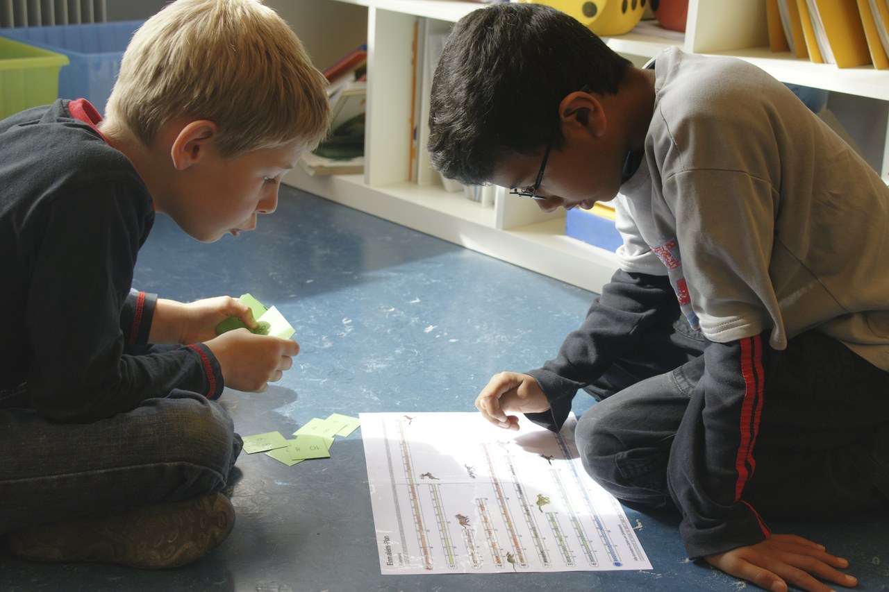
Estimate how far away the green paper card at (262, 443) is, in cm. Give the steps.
Endpoints: (242, 448), (287, 440)
True size ≈ 5.7 cm
Size in the image = √((287 - 242)² + (448 - 440)²) = 46 px
Focal length ≈ 940 px
Distance = focal length · true size / size in the image = 940 · 5.7 / 46 = 116.5 cm
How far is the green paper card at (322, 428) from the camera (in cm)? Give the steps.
Endpoints: (293, 435), (345, 424)
True size ≈ 7.0 cm
Size in the image = √((345 - 293)² + (435 - 424)²) = 53 px
Distance = focal length · true size / size in the image = 940 · 7.0 / 53 = 124.2 cm
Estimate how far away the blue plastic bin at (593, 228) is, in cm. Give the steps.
Endpoints: (565, 220), (621, 238)
True size ≈ 11.4 cm
Size in the image = √((621 - 565)² + (238 - 220)²) = 59 px
Distance = focal length · true size / size in the image = 940 · 11.4 / 59 = 181.6 cm
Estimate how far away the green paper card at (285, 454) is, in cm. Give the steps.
Endpoints: (265, 453), (302, 461)
True size ≈ 4.7 cm
Size in the image = √((302 - 265)² + (461 - 453)²) = 38 px
Distance = focal length · true size / size in the image = 940 · 4.7 / 38 = 116.3 cm
